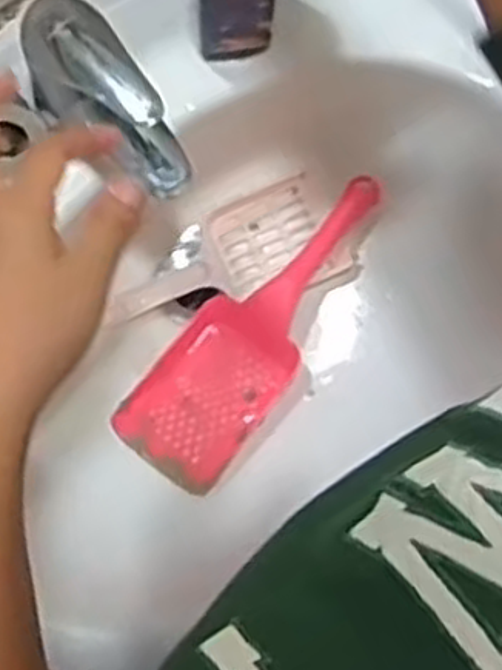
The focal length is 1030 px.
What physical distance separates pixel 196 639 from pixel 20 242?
0.18m

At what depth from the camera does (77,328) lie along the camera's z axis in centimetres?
40.1

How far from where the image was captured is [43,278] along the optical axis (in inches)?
15.93

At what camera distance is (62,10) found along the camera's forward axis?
58.2 centimetres

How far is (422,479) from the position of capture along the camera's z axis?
300 millimetres

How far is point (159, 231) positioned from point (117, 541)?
0.24 m

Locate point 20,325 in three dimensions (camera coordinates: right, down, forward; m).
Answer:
(-0.089, -0.004, 0.396)

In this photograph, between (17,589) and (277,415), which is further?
(277,415)

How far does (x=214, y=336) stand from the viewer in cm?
79.3

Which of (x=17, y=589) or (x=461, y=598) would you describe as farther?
(x=17, y=589)

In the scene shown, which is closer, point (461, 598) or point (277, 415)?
point (461, 598)

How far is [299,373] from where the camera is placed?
77.2 cm

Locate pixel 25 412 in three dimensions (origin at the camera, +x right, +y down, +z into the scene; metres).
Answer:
(-0.085, 0.029, 0.387)

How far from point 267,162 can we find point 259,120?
0.03 metres

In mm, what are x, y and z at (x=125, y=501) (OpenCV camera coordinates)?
(-91, 120, 742)

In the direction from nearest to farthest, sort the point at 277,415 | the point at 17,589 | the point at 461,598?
the point at 461,598, the point at 17,589, the point at 277,415

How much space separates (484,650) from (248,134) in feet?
1.95

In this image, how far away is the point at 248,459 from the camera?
0.75 metres

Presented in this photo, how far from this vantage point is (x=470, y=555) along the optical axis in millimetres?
262

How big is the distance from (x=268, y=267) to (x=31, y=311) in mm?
418

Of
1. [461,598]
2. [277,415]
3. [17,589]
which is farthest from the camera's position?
[277,415]

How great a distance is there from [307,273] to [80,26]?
0.27 metres

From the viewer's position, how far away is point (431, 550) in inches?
10.72
